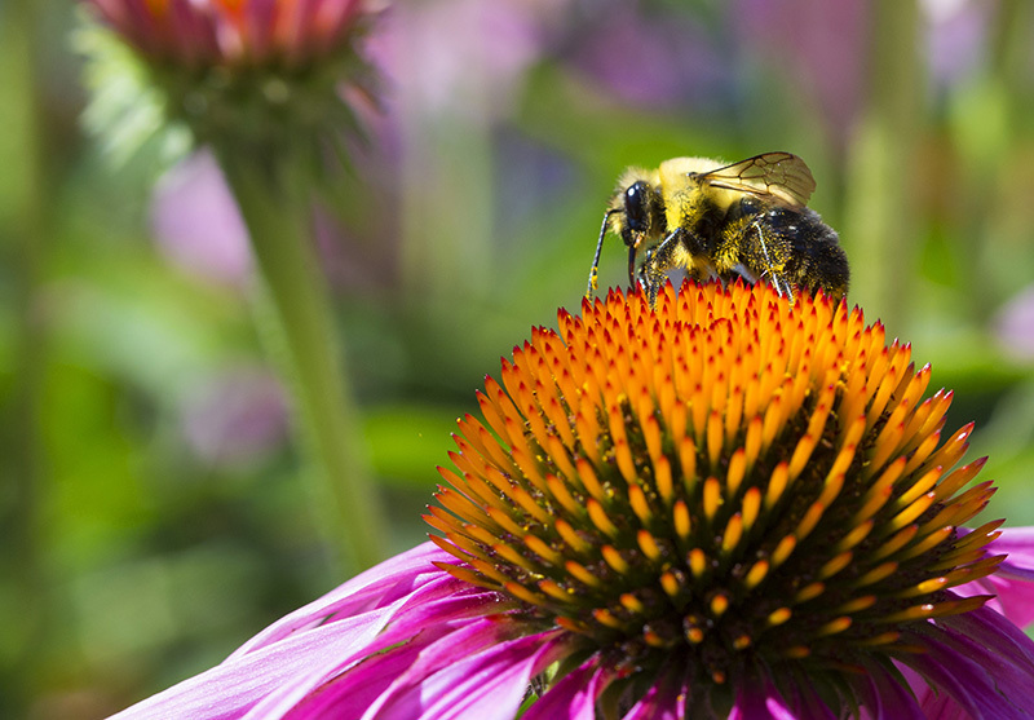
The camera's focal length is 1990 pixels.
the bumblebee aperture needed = 0.007 meters
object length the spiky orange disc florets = 0.030 meters
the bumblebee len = 0.015 meters
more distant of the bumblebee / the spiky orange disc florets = The bumblebee
